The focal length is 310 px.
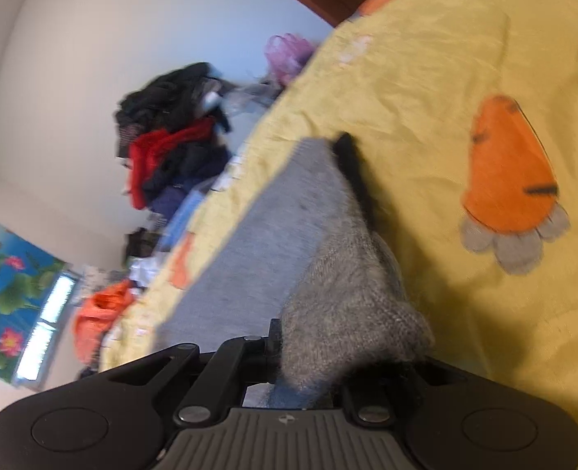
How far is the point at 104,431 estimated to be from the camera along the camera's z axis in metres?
0.042

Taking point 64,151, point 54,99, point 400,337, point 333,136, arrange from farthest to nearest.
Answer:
point 64,151
point 54,99
point 333,136
point 400,337

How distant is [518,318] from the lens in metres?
0.072

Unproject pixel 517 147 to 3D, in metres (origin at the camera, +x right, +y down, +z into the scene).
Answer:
(0.091, -0.037, 0.093)

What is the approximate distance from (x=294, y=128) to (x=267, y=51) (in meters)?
1.637

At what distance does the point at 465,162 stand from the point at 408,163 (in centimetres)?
3.9

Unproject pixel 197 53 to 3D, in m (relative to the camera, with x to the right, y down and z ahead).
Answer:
(-0.634, -1.287, 1.797)

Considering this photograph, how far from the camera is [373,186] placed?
17.0 centimetres

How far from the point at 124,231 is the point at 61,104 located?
1371 millimetres

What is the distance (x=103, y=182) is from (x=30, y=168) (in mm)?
880

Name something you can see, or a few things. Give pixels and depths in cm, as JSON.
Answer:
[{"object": "sheet", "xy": [453, 81], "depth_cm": 14.4}]

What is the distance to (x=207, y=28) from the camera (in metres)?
1.692

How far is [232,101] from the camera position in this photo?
1636mm

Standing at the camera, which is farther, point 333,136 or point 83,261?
point 83,261

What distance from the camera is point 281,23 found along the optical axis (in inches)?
67.87

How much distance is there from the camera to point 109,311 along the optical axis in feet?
2.776

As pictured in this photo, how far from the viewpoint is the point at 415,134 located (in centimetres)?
15.7
